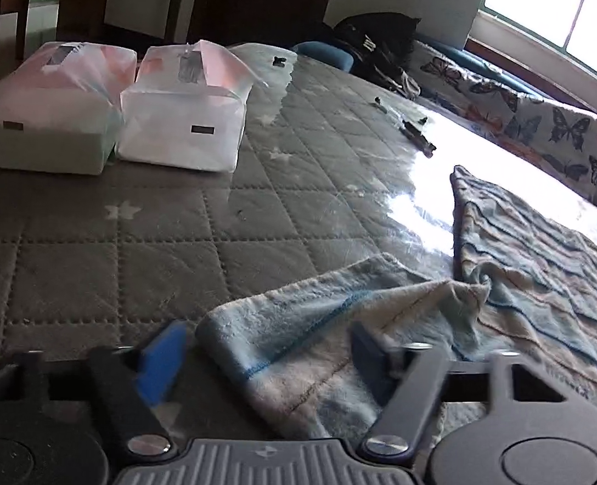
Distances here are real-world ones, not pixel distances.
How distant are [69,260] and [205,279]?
0.236 ft

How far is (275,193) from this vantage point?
0.29 m

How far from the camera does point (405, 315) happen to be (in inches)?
8.33

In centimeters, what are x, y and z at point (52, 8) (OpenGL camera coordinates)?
(-246.1, 237.5, -308.1)

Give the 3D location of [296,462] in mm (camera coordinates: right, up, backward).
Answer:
(0, -35, -58)

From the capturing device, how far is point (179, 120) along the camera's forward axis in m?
0.25

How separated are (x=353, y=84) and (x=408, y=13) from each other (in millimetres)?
1673

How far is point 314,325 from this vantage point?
0.609 feet

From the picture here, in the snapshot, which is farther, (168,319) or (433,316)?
(433,316)

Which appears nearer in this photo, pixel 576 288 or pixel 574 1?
pixel 576 288

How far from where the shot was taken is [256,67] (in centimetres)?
53.5

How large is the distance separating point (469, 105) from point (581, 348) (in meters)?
1.78

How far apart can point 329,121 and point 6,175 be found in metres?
0.33

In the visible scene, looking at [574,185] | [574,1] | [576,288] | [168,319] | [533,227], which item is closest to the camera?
[168,319]

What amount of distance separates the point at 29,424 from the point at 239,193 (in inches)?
9.01

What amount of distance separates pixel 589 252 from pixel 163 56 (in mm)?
495

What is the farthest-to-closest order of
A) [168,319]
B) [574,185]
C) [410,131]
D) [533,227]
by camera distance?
[574,185] → [410,131] → [533,227] → [168,319]

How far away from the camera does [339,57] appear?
141.4 centimetres

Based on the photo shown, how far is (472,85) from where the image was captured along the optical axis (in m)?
1.73

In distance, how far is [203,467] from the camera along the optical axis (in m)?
0.06

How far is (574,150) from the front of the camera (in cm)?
164.7

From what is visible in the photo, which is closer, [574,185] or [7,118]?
[7,118]

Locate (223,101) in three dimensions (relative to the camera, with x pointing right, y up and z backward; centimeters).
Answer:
(-4.9, 9.3, -25.5)
